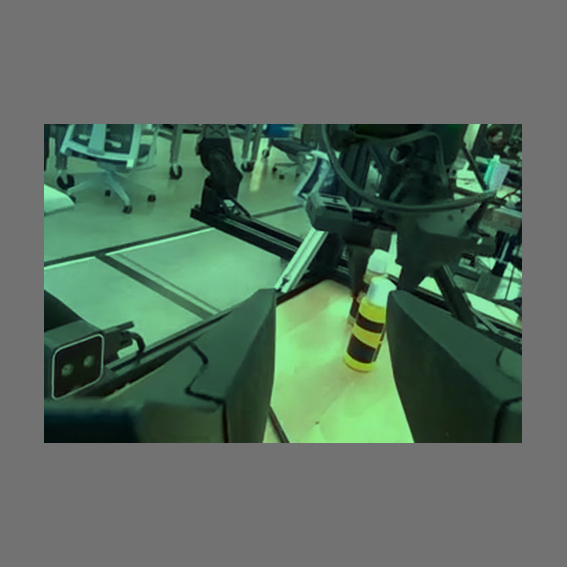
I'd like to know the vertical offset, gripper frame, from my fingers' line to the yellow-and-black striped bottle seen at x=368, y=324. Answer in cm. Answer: Down by 19.4 cm
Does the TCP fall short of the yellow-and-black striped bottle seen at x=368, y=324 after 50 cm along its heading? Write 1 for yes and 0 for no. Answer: 0
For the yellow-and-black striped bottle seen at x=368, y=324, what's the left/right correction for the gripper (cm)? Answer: Right by 6.5 cm
